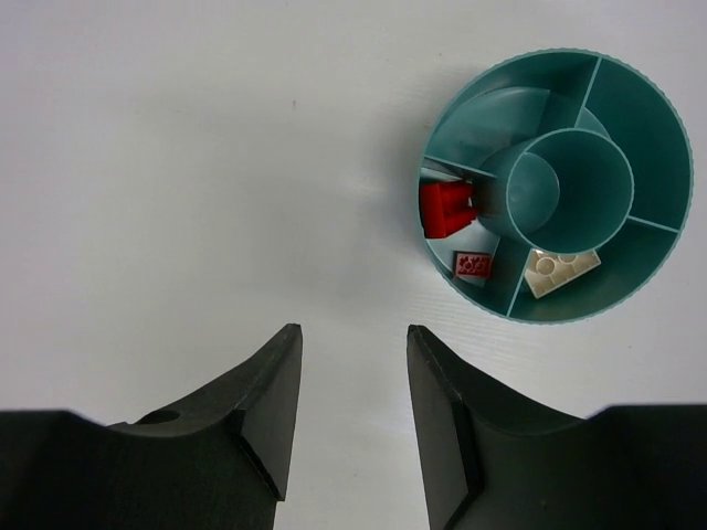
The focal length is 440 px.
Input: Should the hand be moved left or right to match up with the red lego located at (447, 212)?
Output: Right.
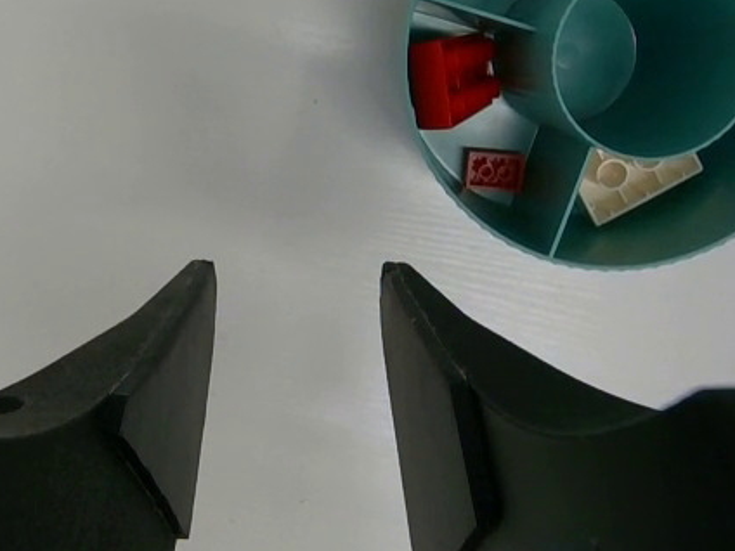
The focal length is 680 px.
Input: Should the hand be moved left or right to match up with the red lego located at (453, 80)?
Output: Right.
